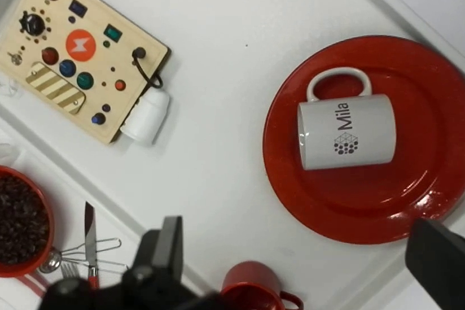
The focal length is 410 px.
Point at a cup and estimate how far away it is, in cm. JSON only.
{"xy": [346, 125], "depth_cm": 45.2}
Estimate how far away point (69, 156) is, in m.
0.589
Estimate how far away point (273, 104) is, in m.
0.520
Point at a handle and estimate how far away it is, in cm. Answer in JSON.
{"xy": [354, 71], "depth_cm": 49.8}
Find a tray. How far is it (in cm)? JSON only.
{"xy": [241, 29], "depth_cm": 53.0}
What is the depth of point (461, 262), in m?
0.129
